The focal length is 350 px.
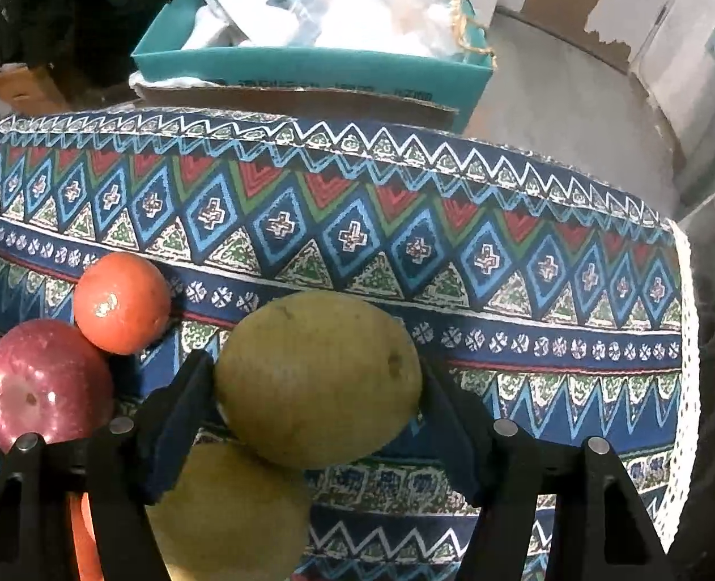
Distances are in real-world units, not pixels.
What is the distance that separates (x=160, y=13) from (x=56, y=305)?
1.072ft

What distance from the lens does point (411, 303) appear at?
0.549 feet

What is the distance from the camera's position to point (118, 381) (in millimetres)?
146

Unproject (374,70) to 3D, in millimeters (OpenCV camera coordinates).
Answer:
(20, -189, 261)

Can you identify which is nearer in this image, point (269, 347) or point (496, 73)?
point (269, 347)

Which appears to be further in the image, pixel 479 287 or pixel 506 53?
pixel 506 53

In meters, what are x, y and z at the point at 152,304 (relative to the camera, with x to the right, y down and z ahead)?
(-0.088, 0.007, 0.132)

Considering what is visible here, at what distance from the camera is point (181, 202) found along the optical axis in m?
0.162

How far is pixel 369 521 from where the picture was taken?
14.3 cm

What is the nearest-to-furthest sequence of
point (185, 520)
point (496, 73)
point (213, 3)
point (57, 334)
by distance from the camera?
point (185, 520) < point (57, 334) < point (213, 3) < point (496, 73)

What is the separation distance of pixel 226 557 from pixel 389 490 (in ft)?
0.293

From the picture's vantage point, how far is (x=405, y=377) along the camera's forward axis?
0.103m

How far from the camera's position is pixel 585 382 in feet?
0.543

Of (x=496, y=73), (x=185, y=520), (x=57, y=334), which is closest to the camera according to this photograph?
(x=185, y=520)

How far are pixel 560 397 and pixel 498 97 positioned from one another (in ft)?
2.824

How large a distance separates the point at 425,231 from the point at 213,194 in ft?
0.362

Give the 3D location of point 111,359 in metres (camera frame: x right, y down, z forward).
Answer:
(-0.128, 0.039, 0.149)

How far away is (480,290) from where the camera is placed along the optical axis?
0.555 feet

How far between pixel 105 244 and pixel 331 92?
0.759 ft

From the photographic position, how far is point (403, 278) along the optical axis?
0.170m

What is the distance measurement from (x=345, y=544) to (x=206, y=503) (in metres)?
0.087

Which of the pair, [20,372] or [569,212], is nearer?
[20,372]

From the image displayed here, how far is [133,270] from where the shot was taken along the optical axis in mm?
128
